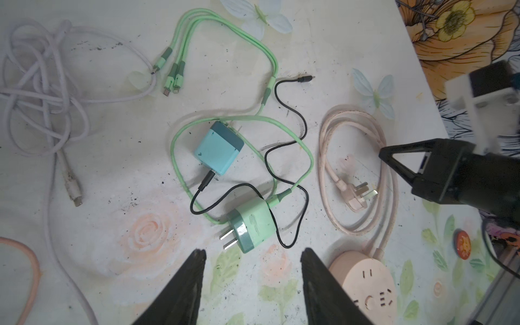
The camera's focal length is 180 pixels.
In pixel coordinates, is x of the mint-green plug at x=250, y=222 minus x of the pink three-pin plug at x=357, y=196 negative or positive?
Negative.
Which horizontal direction in the image must a gripper holding the pink three-pin plug at x=357, y=196 go to deliver it to the teal adapter at x=219, y=149, right or left?
Left.
Taking image rows numbered from the bottom, is the row of the mint-green plug at x=250, y=222 minus the row of the teal adapter at x=219, y=149 negative or positive?
Negative.
